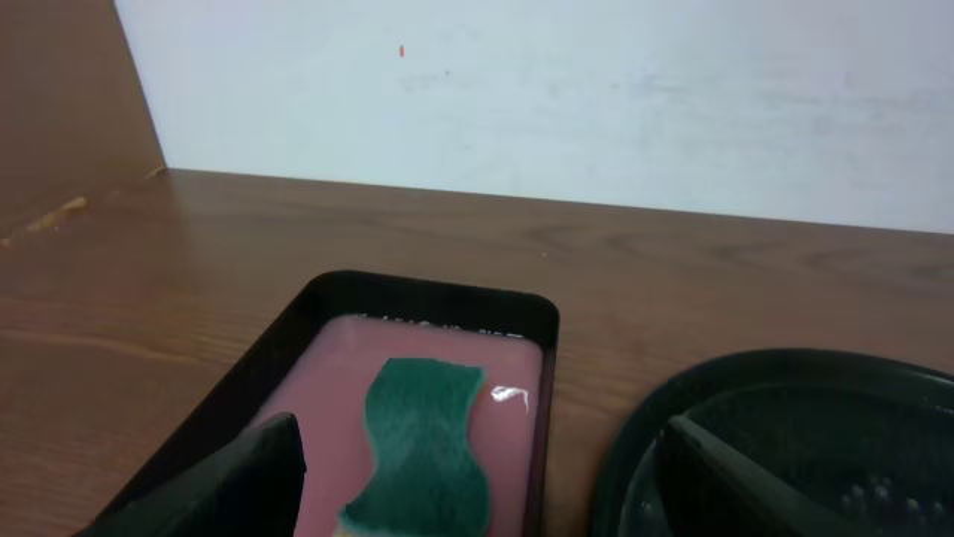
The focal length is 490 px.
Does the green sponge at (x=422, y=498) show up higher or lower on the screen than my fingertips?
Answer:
lower
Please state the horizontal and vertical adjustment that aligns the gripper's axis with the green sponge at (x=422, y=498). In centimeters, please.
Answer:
left: 2.7 cm, down: 12.5 cm
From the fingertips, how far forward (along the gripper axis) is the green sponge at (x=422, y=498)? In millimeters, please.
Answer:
86 mm
